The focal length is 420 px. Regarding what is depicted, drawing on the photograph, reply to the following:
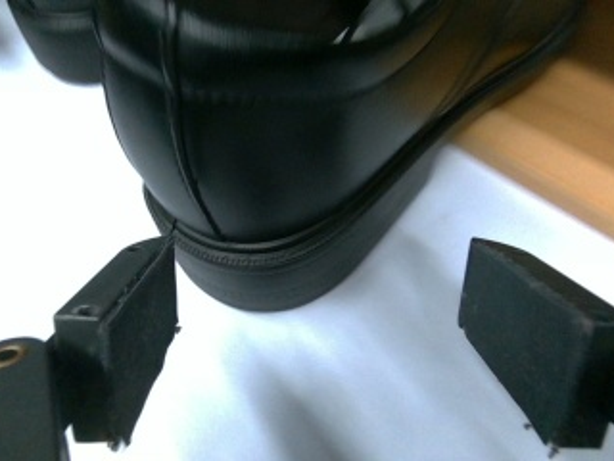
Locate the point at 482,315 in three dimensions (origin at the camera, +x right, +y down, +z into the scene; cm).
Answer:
(3.8, 1.9, 9.4)

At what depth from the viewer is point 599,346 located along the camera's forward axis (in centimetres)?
6.7

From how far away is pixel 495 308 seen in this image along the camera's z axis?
0.294 feet

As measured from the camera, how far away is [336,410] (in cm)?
13.1

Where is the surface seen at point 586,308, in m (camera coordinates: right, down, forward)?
(0.045, 0.013, 0.070)

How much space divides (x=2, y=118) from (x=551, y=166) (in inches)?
10.25

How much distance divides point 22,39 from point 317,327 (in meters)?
0.260

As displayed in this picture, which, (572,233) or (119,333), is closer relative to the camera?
(119,333)

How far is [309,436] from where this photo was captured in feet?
0.415

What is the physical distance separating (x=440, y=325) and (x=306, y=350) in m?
0.045

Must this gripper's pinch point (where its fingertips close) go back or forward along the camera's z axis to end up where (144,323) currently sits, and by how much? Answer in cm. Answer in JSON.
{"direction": "back", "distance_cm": 3.6}

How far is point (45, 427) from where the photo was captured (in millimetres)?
48

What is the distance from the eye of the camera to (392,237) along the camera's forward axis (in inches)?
6.32

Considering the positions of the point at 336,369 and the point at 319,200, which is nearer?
the point at 319,200

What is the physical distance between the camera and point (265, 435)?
127 mm

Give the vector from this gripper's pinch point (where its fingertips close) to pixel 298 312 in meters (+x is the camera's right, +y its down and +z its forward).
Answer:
(-0.004, 0.022, 0.036)

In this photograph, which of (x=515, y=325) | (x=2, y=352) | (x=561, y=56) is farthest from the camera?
(x=561, y=56)

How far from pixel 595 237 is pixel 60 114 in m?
0.245

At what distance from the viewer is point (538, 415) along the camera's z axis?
0.252ft

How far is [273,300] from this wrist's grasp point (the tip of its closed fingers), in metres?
0.035

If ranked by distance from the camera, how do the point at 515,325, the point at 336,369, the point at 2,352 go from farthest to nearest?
the point at 336,369 > the point at 515,325 > the point at 2,352

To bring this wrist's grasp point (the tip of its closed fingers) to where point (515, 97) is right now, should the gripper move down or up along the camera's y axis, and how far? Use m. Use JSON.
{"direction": "up", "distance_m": 0.065}

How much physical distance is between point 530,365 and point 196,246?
0.250 ft

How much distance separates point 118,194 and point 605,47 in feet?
0.767

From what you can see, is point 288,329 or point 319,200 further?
point 288,329

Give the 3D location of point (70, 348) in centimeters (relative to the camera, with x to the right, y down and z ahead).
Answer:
(-3.7, 1.8, 6.2)

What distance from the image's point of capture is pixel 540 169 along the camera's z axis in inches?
6.37
